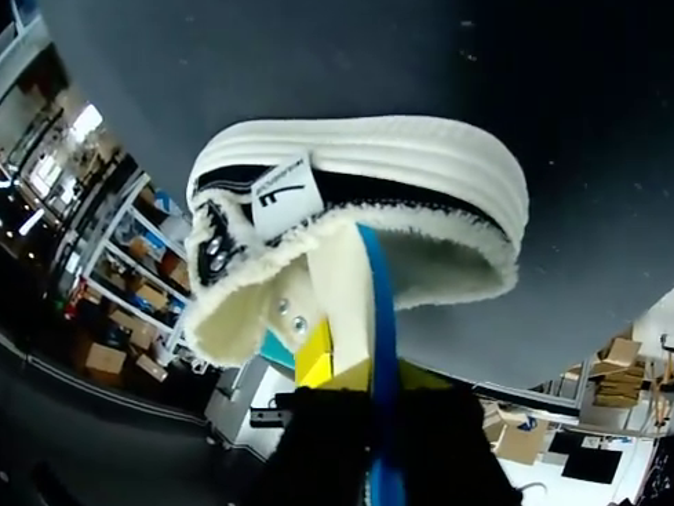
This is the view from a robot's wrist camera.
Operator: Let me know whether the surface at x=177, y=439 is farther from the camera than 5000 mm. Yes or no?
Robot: no
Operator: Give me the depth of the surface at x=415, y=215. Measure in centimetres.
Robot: 9.9 cm
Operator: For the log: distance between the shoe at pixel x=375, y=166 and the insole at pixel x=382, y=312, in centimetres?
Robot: 5.7 cm
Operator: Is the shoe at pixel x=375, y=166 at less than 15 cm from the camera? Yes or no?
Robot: yes
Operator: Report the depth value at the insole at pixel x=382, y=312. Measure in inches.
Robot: 3.7 in
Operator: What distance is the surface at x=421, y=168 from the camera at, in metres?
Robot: 0.102 m
